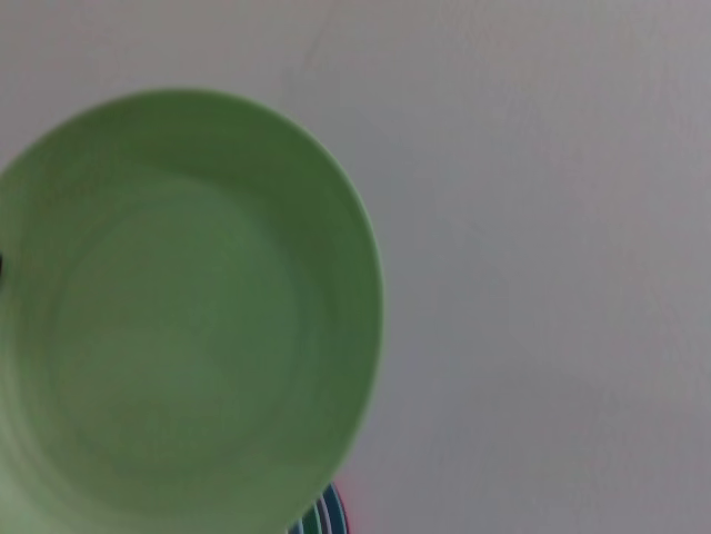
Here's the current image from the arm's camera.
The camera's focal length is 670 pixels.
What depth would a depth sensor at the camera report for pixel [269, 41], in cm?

Roughly 60.5 centimetres.

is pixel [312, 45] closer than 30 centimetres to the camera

Nope

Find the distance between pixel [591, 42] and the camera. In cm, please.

It's 58.5 centimetres away.

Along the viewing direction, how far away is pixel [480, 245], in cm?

Approximately 55.7 centimetres.

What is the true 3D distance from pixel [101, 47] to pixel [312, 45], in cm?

Straight line: 18.7 centimetres.

